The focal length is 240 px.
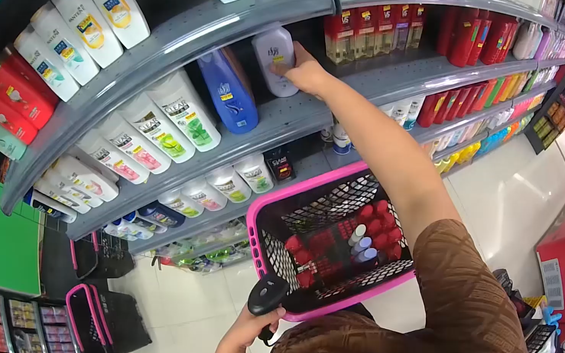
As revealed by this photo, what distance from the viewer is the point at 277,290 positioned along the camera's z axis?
41.1cm

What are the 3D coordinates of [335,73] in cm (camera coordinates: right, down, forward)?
(14.0, -27.4, 56.9)

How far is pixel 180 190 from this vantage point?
65.3cm

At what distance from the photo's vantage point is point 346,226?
1045 mm

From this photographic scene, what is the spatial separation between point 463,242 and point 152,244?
40.54 inches

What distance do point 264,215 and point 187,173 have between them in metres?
0.31

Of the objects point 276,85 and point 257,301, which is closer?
point 257,301

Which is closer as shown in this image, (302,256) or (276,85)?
(276,85)

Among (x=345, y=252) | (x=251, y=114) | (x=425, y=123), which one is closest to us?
(x=251, y=114)

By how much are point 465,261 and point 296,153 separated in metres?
0.70

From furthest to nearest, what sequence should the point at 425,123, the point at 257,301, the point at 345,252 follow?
the point at 345,252, the point at 425,123, the point at 257,301

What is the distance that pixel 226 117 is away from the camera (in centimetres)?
47.4

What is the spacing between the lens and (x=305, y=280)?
30.99 inches

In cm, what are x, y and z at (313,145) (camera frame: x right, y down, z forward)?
(10.9, -11.0, 83.7)

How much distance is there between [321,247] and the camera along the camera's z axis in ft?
3.36

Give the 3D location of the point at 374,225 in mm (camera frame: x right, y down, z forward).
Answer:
(350, 185, 836)

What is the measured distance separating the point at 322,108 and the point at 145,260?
180.5 cm

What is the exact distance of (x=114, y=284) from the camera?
1.54m

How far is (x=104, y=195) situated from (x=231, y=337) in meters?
0.49

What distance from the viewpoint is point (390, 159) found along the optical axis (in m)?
0.33

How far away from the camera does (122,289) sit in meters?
1.52

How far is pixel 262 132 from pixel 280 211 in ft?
1.10
